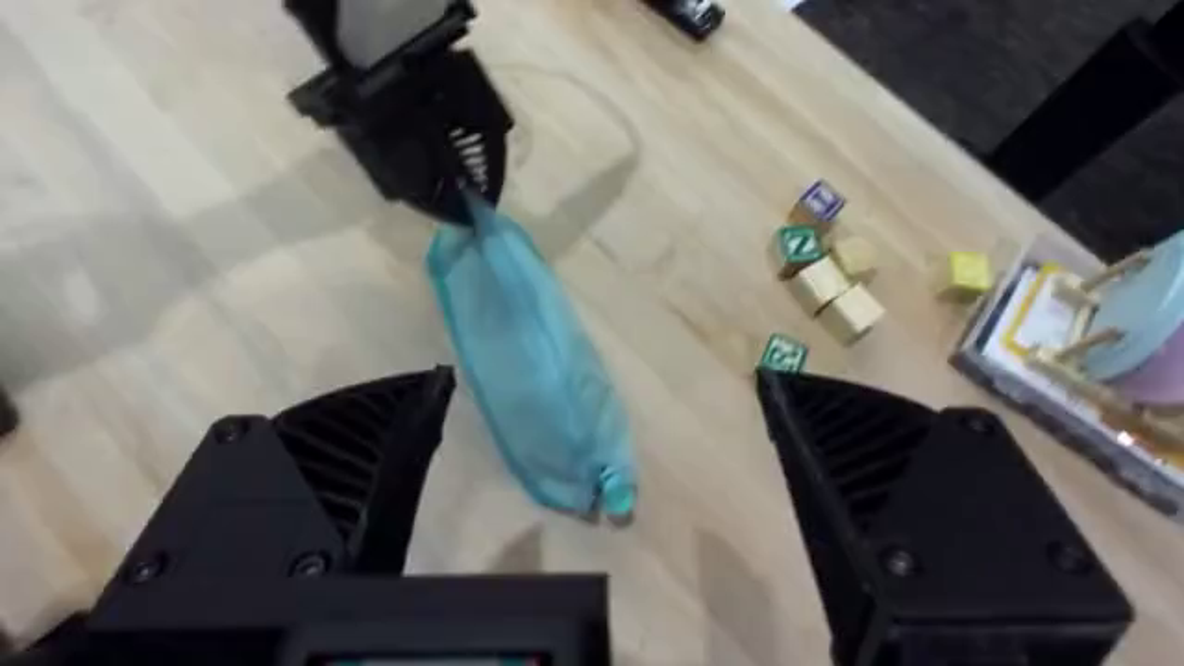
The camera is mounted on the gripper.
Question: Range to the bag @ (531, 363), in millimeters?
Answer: 429 millimeters

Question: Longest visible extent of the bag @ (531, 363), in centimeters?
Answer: 20.5 centimeters

